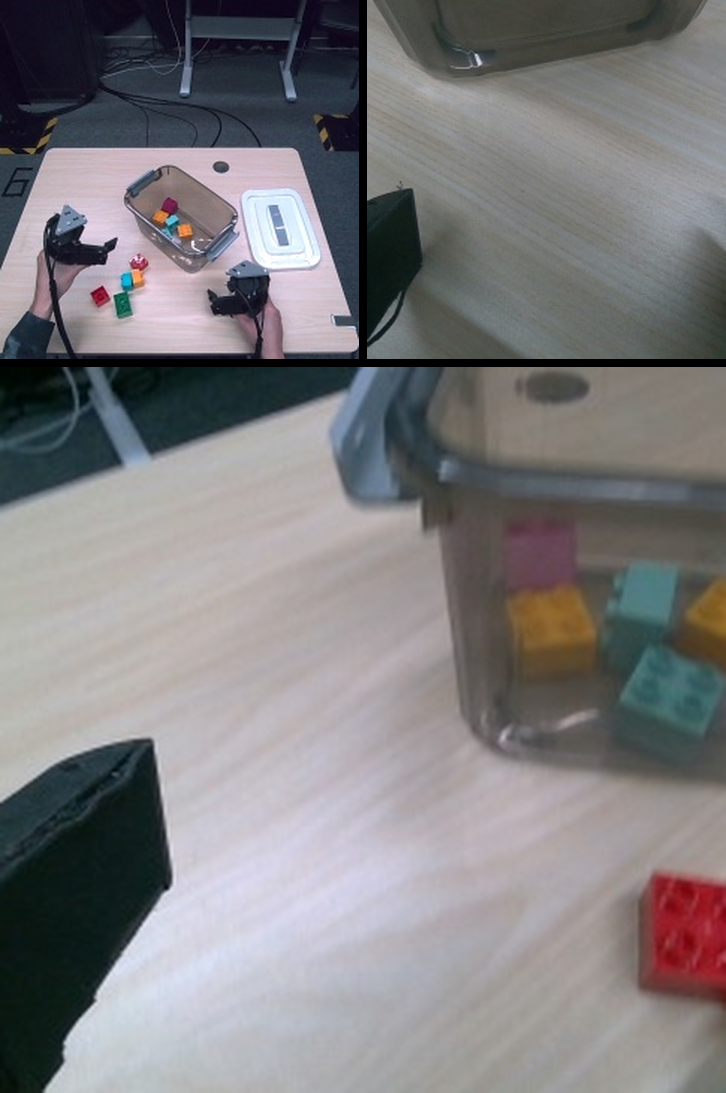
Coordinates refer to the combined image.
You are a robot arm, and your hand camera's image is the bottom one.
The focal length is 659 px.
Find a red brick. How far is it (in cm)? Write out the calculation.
Location: (702, 937)
Endpoints: (695, 997), (714, 882)
Span in the image = √((714 − 695)² + (997 − 882)²) = 117 px
Actual span ≈ 3.3 cm
Depth = focal length × actual span ÷ span in the image = 659 × 3.3 ÷ 117 = 18.6 cm
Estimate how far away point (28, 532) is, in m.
0.368
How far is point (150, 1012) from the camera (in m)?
0.203
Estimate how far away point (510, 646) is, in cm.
20.1
